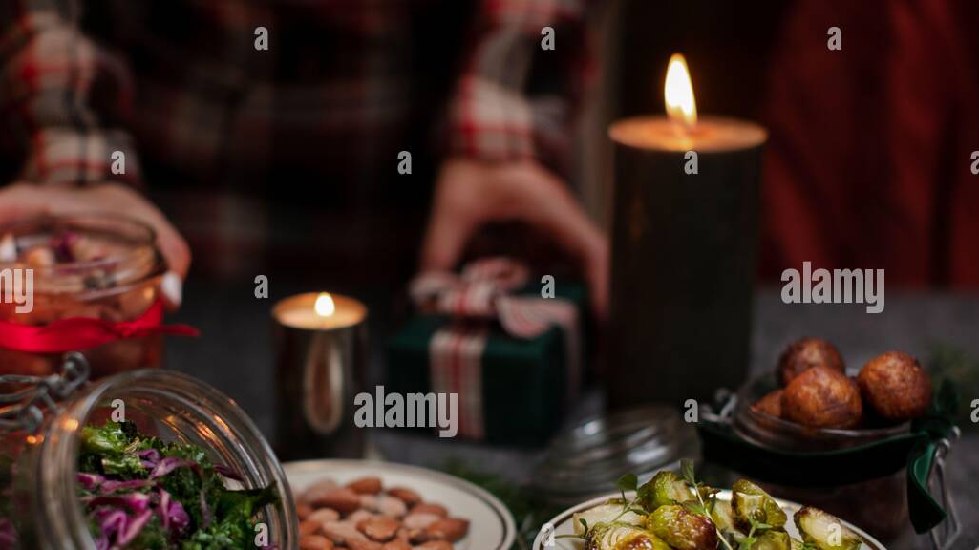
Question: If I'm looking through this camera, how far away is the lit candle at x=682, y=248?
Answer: Estimated at 0.960m.

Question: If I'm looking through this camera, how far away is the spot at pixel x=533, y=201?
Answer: Estimated at 1.161m.

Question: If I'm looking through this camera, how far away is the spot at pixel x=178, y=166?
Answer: Estimated at 1.274m.

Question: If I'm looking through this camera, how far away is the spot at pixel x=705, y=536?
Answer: Estimated at 0.767m.

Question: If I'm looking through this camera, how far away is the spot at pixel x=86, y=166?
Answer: Estimated at 1.050m.

